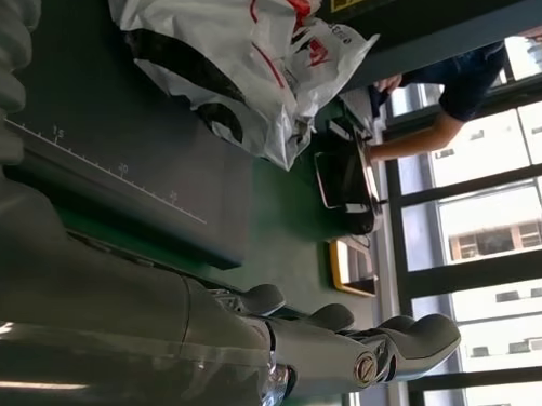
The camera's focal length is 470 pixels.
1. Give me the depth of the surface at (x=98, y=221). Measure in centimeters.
34.1cm
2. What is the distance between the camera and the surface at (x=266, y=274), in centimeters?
51.6cm
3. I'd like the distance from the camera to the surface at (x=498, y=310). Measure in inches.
108.7in
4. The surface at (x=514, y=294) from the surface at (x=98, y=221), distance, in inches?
115.6in
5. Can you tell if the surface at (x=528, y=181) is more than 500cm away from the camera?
no
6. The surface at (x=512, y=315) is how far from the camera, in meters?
2.695m
